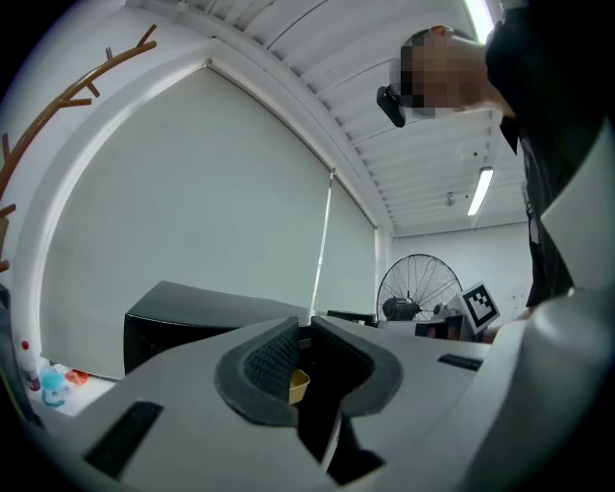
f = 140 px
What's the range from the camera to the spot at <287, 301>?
104.8 cm
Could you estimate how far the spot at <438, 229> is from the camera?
261.1 cm
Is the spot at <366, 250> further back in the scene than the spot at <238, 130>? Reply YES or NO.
YES
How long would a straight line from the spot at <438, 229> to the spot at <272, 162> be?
368.3 cm
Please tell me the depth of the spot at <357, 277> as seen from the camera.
198.7 cm
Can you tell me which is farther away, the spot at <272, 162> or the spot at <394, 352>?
the spot at <272, 162>
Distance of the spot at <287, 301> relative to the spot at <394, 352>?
107.1 cm
